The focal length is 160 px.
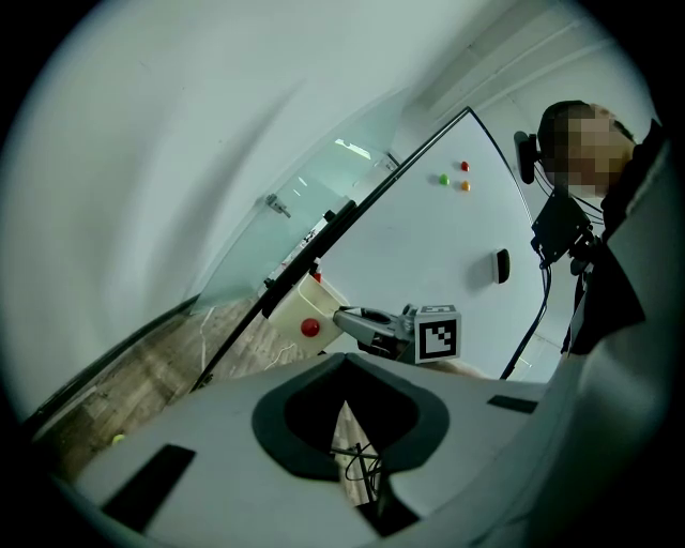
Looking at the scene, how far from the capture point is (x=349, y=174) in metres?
1.468

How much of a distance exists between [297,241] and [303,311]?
1.523 metres

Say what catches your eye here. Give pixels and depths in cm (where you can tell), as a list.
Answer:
- whiteboard [428,245]: 37.3 cm
- red round magnet [309,328]: 24.5 cm
- tray [294,306]: 25.5 cm
- black eraser [503,264]

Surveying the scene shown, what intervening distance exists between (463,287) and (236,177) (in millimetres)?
899

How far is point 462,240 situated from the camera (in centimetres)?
38.4

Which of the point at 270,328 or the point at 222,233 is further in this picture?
the point at 270,328

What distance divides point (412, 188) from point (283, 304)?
377 mm

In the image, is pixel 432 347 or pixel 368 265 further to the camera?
pixel 368 265

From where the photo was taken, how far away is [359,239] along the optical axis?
0.349m

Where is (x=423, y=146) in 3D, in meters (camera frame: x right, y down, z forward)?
(0.206, -0.322, 0.321)

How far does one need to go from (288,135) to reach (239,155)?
0.853 ft

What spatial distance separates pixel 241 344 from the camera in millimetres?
1124

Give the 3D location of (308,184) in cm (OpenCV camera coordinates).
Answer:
(-23.6, -63.3, 105.9)

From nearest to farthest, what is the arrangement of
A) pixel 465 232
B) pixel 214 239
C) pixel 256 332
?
pixel 465 232 < pixel 214 239 < pixel 256 332

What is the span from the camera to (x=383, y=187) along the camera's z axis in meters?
0.330

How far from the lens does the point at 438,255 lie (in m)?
0.381

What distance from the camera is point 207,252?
0.732 m

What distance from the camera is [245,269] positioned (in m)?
1.191
